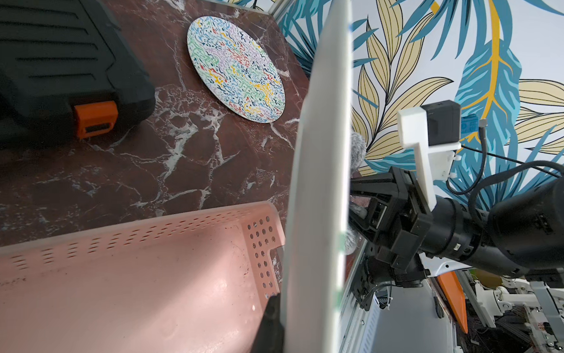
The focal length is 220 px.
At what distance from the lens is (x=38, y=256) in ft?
0.604

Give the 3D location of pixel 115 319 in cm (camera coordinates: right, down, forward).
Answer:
(-17.7, 14.3, 23.8)

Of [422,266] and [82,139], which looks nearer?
[82,139]

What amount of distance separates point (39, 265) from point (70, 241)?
5.7 centimetres

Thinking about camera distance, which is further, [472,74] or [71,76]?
[472,74]

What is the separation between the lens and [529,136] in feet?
1.780

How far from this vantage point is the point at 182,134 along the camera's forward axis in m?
0.370

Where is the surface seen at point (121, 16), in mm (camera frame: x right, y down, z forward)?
(-262, -245, 371)

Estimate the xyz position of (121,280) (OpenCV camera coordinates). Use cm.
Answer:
(-18.1, 11.0, 25.3)

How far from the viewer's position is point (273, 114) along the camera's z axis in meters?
0.539

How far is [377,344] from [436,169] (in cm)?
48.4

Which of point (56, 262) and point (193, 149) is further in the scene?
point (193, 149)

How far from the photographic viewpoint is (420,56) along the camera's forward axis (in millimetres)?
608

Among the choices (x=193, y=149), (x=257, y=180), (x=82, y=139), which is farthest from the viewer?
(x=257, y=180)

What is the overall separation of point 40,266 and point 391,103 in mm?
803

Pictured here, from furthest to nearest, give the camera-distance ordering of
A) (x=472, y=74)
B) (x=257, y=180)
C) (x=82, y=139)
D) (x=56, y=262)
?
(x=472, y=74) → (x=257, y=180) → (x=82, y=139) → (x=56, y=262)

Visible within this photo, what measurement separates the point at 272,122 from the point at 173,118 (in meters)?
0.233

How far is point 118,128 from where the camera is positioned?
0.292m

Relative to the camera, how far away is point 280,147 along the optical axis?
0.527 meters

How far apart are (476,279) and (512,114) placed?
42.54 inches

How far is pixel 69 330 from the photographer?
0.215 metres

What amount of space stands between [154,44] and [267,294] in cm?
43.9

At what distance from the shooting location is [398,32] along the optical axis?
618 millimetres
